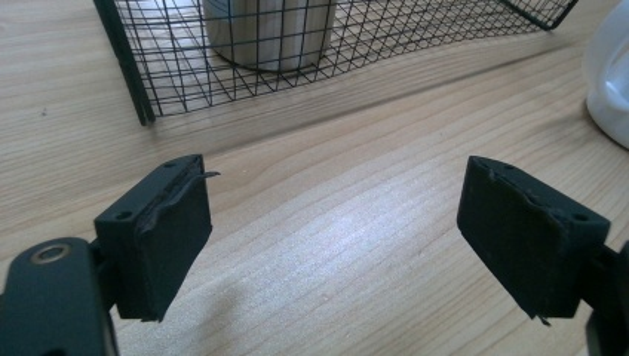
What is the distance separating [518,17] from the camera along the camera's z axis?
1.044 feet

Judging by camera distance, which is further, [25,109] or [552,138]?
[552,138]

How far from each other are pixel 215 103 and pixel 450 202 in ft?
0.47

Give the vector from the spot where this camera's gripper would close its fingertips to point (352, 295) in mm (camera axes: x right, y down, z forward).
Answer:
(11, 54, 26)

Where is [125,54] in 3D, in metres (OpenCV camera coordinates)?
(-0.079, -0.052, 0.133)

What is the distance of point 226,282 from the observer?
0.13m

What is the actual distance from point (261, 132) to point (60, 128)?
104 millimetres

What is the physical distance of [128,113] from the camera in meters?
0.18

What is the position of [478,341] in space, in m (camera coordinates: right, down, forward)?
(0.066, 0.066, 0.129)

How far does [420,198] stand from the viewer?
16.9 centimetres

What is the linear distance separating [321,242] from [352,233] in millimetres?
16

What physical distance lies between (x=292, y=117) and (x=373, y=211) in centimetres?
7.4

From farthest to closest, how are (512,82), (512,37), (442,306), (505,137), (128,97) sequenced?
(512,37) > (512,82) > (505,137) > (128,97) > (442,306)

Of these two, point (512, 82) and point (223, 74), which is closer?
point (223, 74)

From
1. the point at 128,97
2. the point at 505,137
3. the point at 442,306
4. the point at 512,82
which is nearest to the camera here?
the point at 442,306

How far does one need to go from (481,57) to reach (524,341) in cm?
21.8

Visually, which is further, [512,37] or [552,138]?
[512,37]

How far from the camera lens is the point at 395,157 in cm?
18.3

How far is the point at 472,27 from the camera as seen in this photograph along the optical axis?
29.1 centimetres

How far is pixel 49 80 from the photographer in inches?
7.29

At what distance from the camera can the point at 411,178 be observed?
176mm

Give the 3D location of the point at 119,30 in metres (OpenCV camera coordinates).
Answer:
(-0.077, -0.058, 0.125)

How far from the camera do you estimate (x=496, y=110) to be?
222 mm

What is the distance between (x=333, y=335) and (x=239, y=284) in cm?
4.2

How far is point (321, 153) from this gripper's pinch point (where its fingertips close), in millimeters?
71

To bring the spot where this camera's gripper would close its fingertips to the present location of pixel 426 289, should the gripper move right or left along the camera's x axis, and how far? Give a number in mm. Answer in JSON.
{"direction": "right", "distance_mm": 44}

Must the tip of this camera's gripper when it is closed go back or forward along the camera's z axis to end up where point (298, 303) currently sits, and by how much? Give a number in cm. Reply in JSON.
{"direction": "forward", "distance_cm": 2.2}
